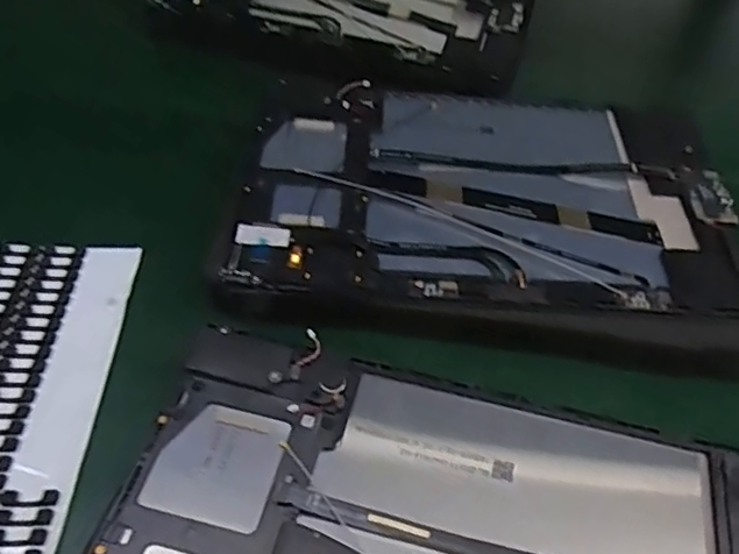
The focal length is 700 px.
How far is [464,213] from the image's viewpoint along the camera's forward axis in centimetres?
33.5

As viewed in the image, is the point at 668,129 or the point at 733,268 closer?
the point at 733,268

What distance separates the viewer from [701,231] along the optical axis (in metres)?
0.334

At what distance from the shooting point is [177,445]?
0.828 feet

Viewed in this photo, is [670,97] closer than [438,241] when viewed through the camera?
No

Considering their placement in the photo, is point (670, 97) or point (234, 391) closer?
point (234, 391)

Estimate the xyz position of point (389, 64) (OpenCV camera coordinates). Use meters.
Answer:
(0.012, -0.130, 0.423)

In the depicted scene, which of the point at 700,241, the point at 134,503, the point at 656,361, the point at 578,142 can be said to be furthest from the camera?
the point at 578,142

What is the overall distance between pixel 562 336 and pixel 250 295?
0.435 ft

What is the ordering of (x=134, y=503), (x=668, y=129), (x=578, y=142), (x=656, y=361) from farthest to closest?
(x=668, y=129), (x=578, y=142), (x=656, y=361), (x=134, y=503)

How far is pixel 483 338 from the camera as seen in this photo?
11.76 inches

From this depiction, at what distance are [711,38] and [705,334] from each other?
82.1 cm

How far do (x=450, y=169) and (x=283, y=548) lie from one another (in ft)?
0.659

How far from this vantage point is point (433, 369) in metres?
0.303

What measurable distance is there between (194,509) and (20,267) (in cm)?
16.2

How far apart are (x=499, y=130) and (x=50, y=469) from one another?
267 millimetres

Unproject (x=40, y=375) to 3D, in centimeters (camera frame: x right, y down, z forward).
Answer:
(-13.5, 4.0, 29.3)

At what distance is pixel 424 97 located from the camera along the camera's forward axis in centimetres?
39.3

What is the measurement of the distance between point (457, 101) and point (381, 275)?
14.0 cm

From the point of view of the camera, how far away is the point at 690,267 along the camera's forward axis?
31.9 cm

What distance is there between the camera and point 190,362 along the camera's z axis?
270 mm

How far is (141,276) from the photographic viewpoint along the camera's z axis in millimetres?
329

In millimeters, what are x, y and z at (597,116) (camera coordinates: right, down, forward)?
(128, -90, 389)
